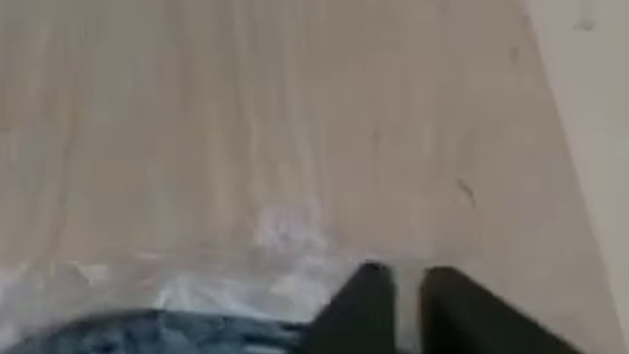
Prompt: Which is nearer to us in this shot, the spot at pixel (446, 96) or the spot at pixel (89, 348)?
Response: the spot at pixel (89, 348)

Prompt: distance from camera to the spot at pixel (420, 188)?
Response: 4.8 inches

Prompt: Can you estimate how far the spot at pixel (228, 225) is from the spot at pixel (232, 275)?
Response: 0.4 inches

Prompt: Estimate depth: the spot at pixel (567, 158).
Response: 5.0 inches

